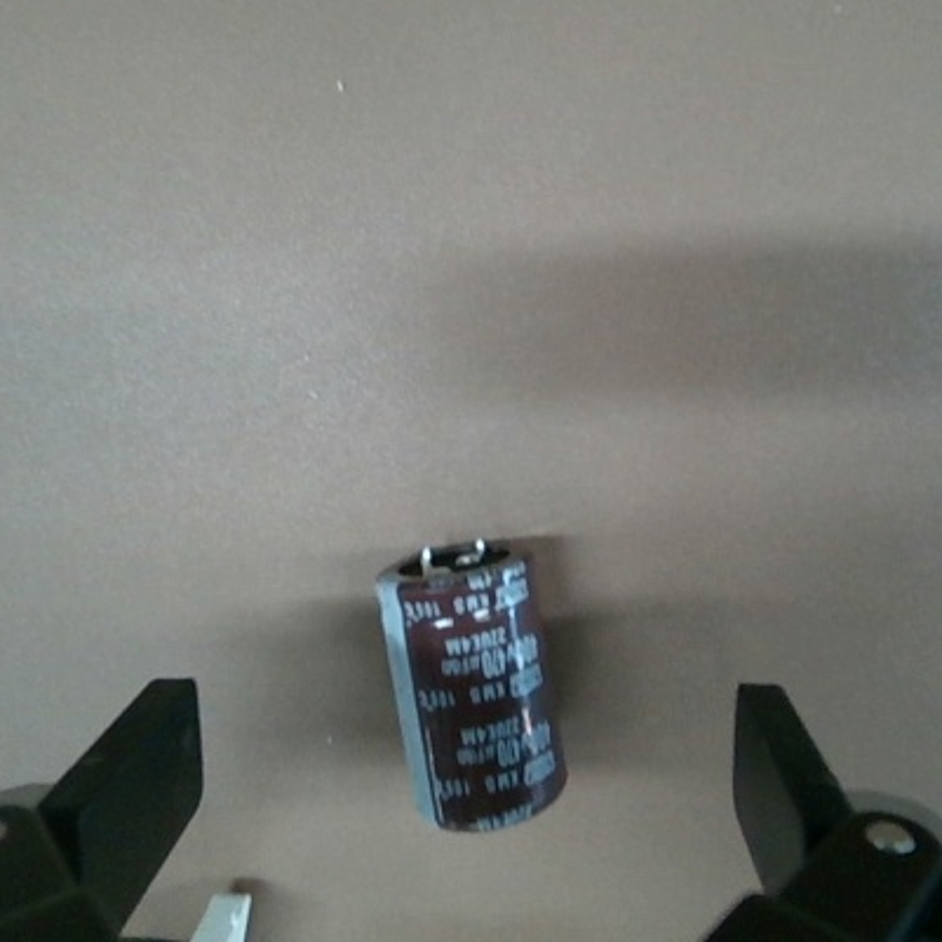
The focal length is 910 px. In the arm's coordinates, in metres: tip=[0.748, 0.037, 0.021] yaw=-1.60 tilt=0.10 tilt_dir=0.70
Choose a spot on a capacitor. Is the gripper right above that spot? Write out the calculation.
Capacitor: at (466, 654)
Where the gripper would land: (467, 732)
Gap right in the picture ≈ 0.001 m
Gap up in the picture ≈ 0.016 m
Picture right, in the arm's axes = (cos(yaw), sin(yaw)) = (cos(-1.60), sin(-1.60)) = (-0.029, -1.000)
Picture up, in the arm's axes = (-sin(yaw), cos(yaw)) = (1.000, -0.029)
Move = gap right × picture right + gap up × picture up = 0.001 × (-0.029, -1.000) + 0.016 × (1.000, -0.029) = (0.016, -0.001) m
New position = tip + move = (0.748, 0.037) + (0.016, -0.001) = (0.764, 0.036) m
Distance to move = √(0.016² + (-0.001)²) = 0.016 m
Lined up (within 0.02 m)? 0.016 < 0.02, so yes
